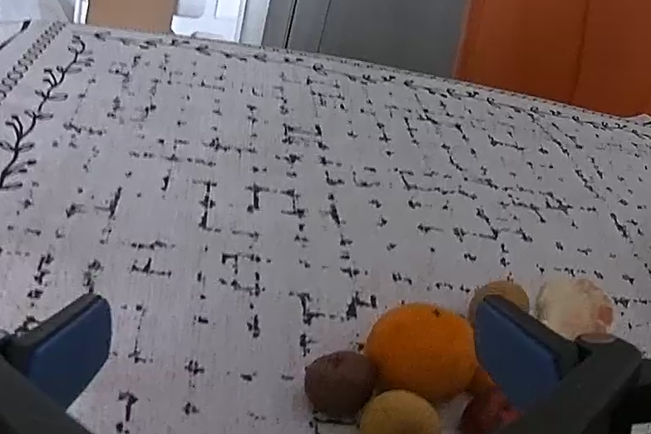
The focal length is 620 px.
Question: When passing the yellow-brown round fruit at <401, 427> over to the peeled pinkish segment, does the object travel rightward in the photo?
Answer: Yes.

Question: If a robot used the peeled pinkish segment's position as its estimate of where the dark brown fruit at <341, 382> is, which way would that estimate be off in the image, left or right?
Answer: Right.

